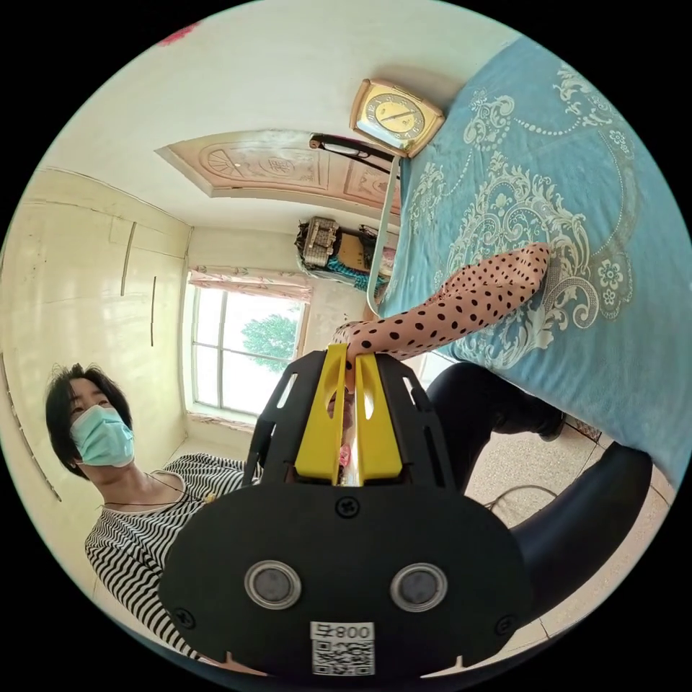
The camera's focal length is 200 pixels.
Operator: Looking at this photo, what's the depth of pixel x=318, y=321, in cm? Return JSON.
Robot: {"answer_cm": 293.2}
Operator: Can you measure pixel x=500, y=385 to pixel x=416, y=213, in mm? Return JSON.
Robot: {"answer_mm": 709}
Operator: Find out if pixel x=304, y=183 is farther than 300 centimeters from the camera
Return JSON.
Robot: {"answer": false}
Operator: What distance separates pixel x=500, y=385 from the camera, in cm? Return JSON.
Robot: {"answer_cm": 30.8}
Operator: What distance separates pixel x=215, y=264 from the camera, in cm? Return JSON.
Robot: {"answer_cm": 250.6}
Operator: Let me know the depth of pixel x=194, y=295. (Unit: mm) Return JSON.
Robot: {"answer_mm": 2814}
